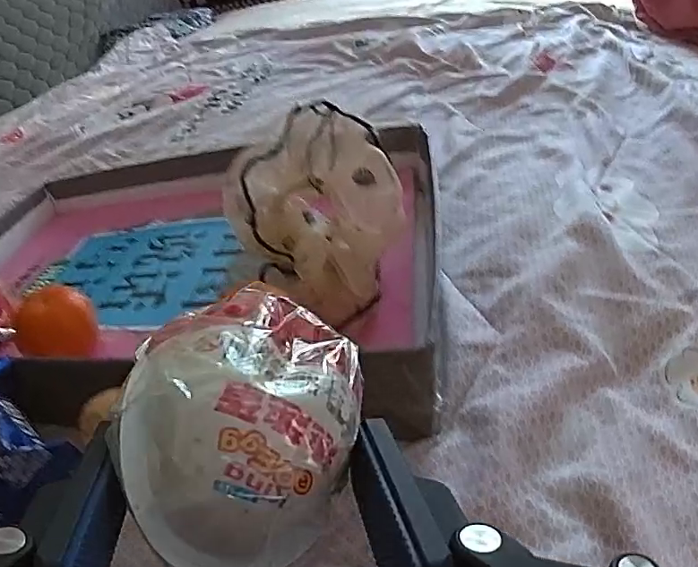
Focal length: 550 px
Does the surface at (379,23) or the surface at (276,284) sit farther from the camera? Answer: the surface at (379,23)
Give me the range from the camera to the foil-wrapped white egg near (242,435). Answer: It's about 3.5 inches away.
the surface at (561,419) further than 4 inches from cam
Yes or no? Answer: Yes
depth of the surface at (298,100) relative to the surface at (488,564), how much more Answer: by 18.5 inches
